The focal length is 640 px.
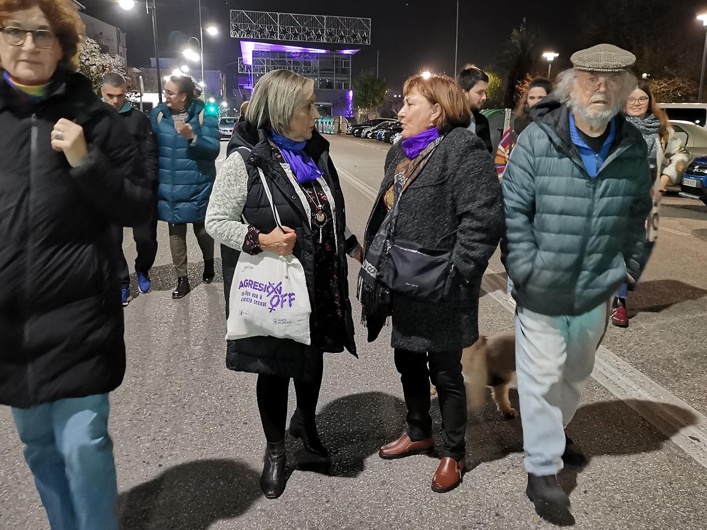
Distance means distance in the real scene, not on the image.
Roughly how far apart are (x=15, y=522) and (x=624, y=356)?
4158mm

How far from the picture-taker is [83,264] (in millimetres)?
2210

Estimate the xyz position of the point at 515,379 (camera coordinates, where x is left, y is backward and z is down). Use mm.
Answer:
(-1030, -4058, 725)

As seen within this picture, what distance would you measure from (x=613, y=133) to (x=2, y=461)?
3.48 meters

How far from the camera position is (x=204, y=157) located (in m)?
6.35

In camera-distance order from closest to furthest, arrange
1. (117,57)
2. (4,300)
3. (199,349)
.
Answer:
(4,300) → (199,349) → (117,57)

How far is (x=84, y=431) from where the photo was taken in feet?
7.40

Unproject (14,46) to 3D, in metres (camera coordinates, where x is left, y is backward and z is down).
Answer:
(1.07, -2.06, -0.69)

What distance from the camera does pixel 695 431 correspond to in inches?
146

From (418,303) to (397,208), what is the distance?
1.49 ft

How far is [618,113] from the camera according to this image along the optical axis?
2883mm

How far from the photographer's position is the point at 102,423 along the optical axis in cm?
232

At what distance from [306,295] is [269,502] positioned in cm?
103

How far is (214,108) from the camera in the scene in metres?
6.29

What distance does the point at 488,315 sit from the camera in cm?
597

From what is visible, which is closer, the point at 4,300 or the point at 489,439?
the point at 4,300

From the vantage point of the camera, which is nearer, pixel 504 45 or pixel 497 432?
pixel 497 432

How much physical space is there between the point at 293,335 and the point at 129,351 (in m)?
2.71

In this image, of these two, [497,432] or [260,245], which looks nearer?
[260,245]

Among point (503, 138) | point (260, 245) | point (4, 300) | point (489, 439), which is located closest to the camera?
point (4, 300)

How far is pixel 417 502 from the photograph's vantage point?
9.94ft

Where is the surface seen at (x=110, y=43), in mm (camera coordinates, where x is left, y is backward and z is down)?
(26172, -70177, -23845)

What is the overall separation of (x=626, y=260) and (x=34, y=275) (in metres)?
2.47
